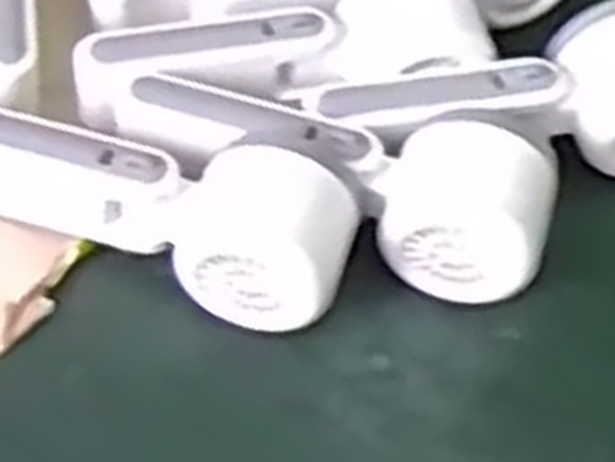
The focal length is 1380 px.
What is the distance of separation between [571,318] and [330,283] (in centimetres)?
10.7

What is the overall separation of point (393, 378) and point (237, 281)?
7.1cm

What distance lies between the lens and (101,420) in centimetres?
49.3

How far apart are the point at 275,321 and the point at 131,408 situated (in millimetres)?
61

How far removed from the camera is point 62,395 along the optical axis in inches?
19.46

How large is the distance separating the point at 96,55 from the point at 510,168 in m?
0.166

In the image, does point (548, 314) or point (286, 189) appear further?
point (548, 314)

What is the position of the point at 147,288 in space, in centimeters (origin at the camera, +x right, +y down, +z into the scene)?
(-6.1, 2.2, 52.4)

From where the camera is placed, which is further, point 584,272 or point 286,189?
point 584,272

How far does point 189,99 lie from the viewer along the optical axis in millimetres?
538

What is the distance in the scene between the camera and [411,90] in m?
0.557

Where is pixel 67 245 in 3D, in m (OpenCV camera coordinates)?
(-0.092, 0.006, 0.524)

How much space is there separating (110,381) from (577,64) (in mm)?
230

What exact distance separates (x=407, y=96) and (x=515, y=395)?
0.124 m

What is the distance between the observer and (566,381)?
20.99 inches

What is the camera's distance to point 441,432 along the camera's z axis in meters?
0.509

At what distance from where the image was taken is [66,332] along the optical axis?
0.508 m

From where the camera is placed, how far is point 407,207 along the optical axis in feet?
1.729

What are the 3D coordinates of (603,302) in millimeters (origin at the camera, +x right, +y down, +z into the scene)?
(115, 28, 557)

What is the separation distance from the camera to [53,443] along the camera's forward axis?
1.587 feet
